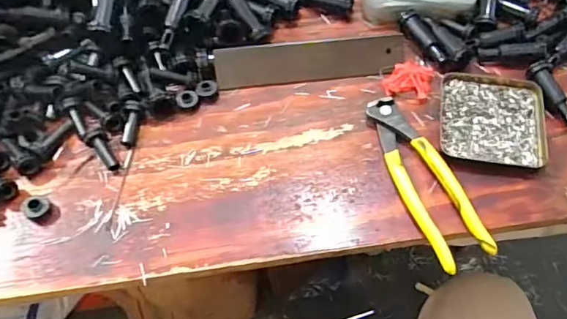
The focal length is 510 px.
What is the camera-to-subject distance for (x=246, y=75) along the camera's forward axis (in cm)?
48.8

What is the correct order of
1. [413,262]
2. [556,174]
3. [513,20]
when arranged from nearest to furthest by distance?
[556,174]
[513,20]
[413,262]

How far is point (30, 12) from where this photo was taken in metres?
0.49

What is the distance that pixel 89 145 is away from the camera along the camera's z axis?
463 mm

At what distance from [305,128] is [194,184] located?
0.349ft

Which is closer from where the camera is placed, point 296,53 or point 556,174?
point 556,174

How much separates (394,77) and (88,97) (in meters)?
0.27

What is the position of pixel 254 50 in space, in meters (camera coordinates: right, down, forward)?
(-0.023, -0.100, 0.487)

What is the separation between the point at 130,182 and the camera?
0.45m

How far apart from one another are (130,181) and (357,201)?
0.19 m

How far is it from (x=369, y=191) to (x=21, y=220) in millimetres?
271

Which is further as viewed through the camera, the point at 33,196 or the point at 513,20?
the point at 513,20

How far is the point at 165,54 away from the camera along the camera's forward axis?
0.49 meters

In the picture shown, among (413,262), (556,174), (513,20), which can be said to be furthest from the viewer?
(413,262)

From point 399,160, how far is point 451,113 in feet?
0.24

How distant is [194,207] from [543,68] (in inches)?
13.25

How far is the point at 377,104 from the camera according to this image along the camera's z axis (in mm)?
452

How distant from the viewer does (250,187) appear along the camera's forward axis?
0.44 m

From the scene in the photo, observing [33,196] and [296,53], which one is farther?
[296,53]

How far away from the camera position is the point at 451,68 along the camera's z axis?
47.9 cm

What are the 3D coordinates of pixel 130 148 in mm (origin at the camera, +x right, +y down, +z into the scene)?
(-124, -8, 464)

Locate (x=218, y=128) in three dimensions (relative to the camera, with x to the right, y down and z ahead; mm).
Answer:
(-54, -27, 469)

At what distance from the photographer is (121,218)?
16.91 inches
